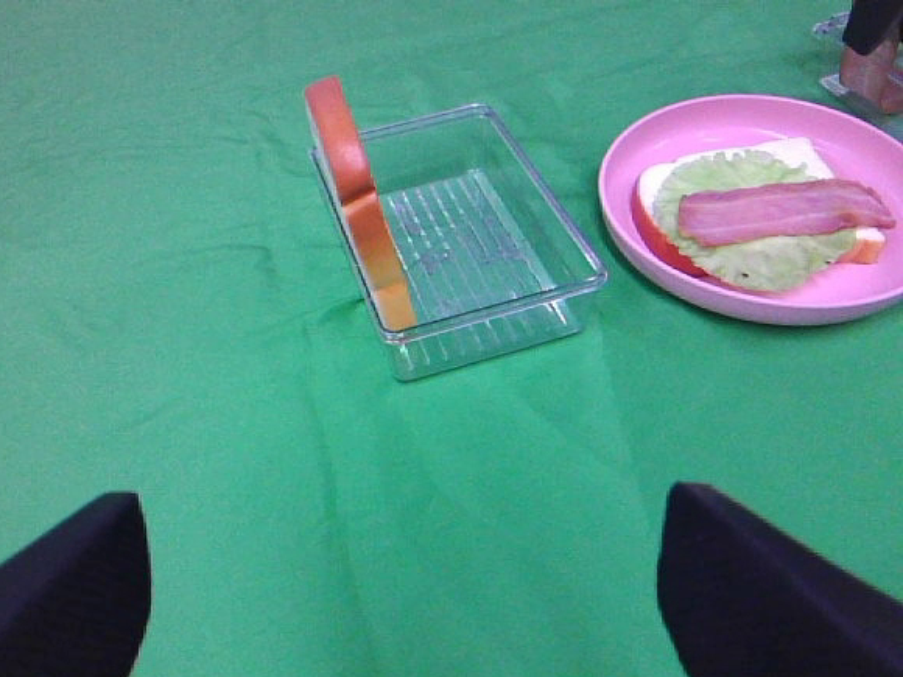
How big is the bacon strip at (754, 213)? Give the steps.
Physical size ~ 12.8 cm
Edges: (680, 222), (879, 200)
Size in the image = sqrt((879 - 680)**2 + (222 - 200)**2) = 200 px
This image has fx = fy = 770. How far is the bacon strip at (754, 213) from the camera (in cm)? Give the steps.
Distance from the camera = focal length * physical size / size in the image = 770 * 12.8 / 200 = 49.3 cm
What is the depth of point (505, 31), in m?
0.709
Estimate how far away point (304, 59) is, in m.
0.700
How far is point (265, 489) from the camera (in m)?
0.409
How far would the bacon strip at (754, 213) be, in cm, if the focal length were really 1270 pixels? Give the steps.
Distance from the camera = focal length * physical size / size in the image = 1270 * 12.8 / 200 = 81.3 cm
